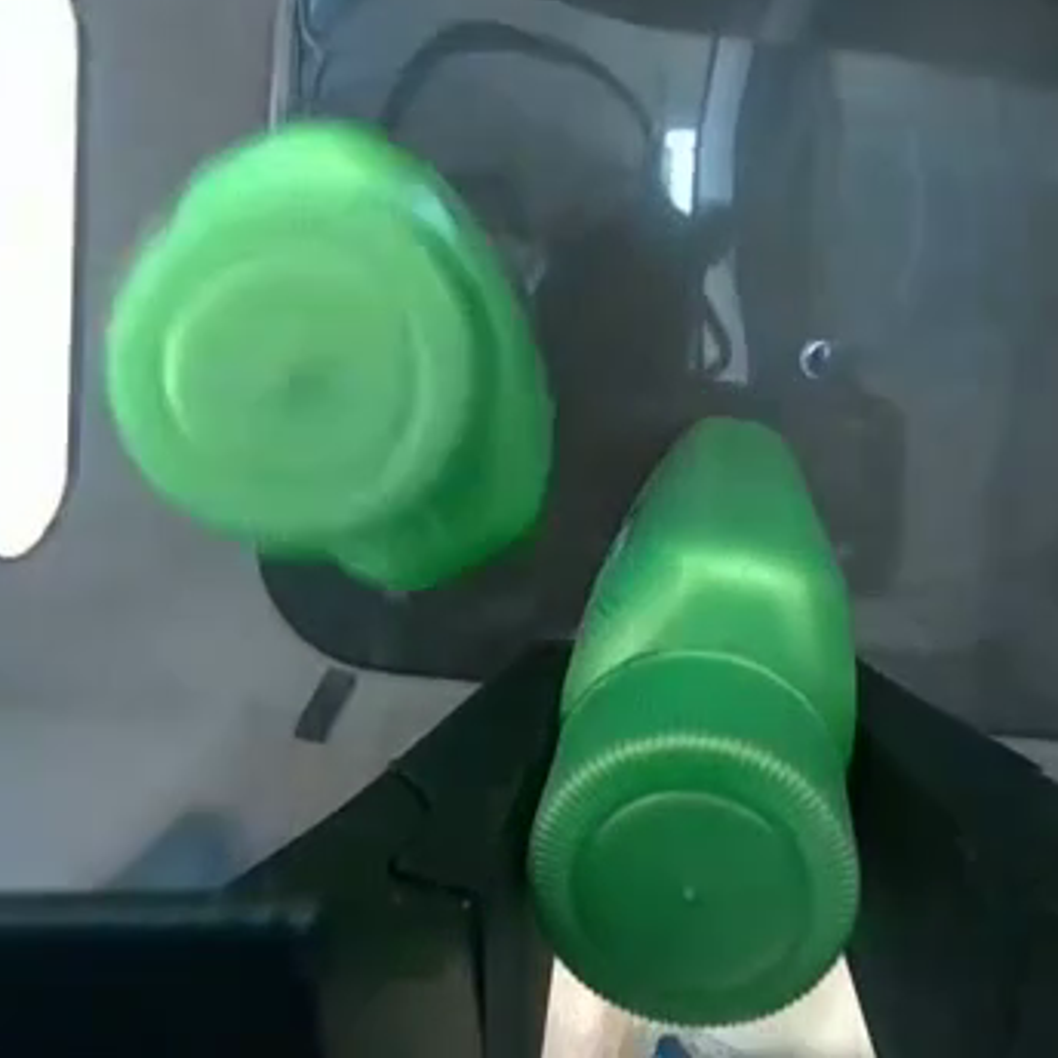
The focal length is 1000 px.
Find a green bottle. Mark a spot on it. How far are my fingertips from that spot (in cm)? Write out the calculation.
Where the fingertips would meet: at (685, 689), depth ≈ 11.0 cm
Green bottle: at (690, 838), depth ≈ 6.4 cm
Ahead = object depth − fingertip depth = 6.4 − 11.0 = -4.6 cm
Right of the fingertips ≈ -0.4 cm
Down from the fingertips ≈ 0.2 cm
Distance = √(ahead² + right² + down²) = √((-4.6)² + (-0.4)² + 0.2²) = 4.6 cm
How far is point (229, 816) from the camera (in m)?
0.168
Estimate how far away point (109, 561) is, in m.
0.159
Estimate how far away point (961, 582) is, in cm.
16.6
